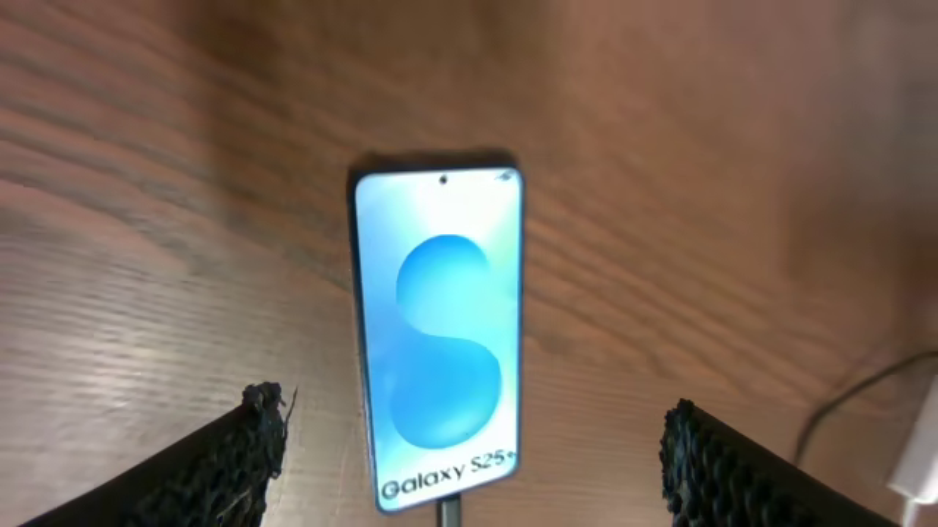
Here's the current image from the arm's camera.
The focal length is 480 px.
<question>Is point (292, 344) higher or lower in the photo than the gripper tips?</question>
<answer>higher</answer>
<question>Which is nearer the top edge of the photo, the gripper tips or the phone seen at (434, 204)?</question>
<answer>the phone seen at (434, 204)</answer>
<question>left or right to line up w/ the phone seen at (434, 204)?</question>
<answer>left</answer>
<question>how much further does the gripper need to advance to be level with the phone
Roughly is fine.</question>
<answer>approximately 4 in</answer>
